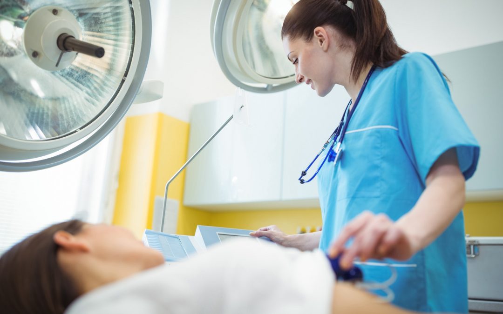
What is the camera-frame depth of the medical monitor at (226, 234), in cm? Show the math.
Edge pixels: (195, 231), (251, 237)
Real size parallel to the image plane ≈ 16.8 cm
Size in the image = √((251 - 195)² + (237 - 231)²) = 56 px
Focal length ≈ 460 px
Distance = focal length × real size / size in the image = 460 × 16.8 / 56 = 138.0 cm
